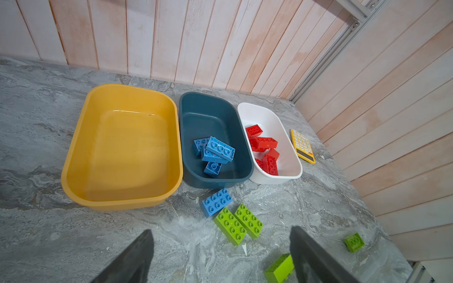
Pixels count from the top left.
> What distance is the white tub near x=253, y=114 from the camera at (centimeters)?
54.1 cm.
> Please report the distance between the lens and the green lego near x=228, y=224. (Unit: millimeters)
310 mm.
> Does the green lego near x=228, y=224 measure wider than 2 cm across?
Yes.
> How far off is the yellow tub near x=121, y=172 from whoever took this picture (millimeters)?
304 mm.
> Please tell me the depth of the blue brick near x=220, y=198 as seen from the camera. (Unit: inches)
13.3 in.
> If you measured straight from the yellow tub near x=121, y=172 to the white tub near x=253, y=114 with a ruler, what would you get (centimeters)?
41.0 cm.
